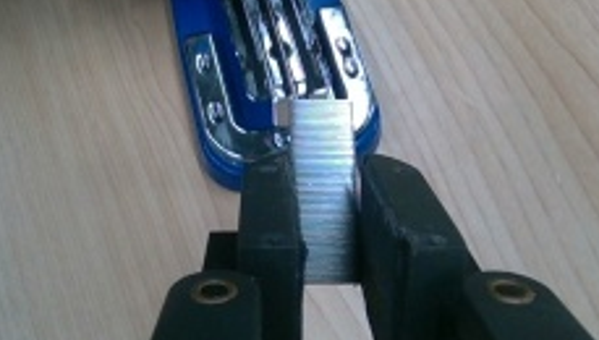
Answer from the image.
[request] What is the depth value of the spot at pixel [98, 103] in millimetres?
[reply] Roughly 186mm
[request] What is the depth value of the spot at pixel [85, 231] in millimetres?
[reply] Roughly 172mm
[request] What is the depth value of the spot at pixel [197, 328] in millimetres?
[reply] Roughly 63mm
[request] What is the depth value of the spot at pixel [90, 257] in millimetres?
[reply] Roughly 169mm
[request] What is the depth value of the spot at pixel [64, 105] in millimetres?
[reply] Roughly 185mm
